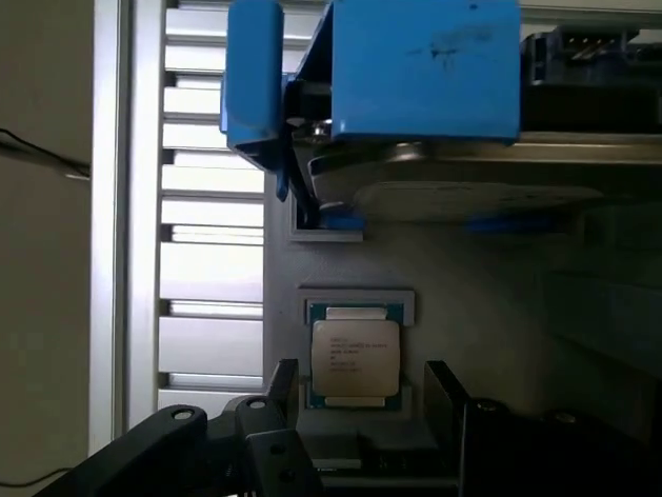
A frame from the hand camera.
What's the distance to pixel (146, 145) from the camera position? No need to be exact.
Around 21 cm.
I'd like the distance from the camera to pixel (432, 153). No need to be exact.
Approximately 6 cm.
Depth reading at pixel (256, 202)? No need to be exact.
Roughly 21 cm from the viewpoint.
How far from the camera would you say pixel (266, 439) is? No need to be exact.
Around 8 cm.
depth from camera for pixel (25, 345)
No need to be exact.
103 cm or so.
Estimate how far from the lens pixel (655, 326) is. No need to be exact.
It's roughly 13 cm from the lens.
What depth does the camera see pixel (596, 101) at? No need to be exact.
I'd say 6 cm.
